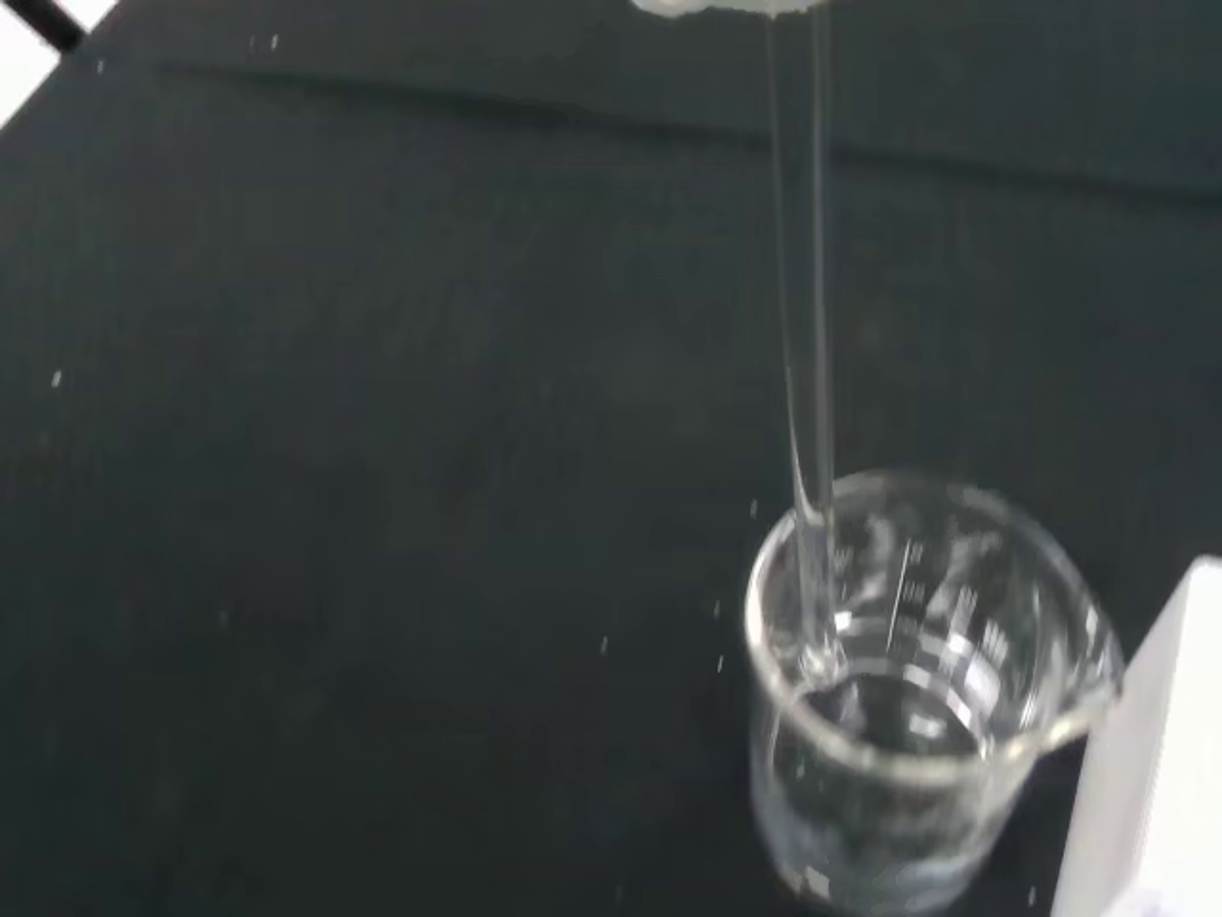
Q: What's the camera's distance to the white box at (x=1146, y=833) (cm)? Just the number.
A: 22.7
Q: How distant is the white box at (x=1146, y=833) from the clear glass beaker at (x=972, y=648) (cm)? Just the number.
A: 7.0
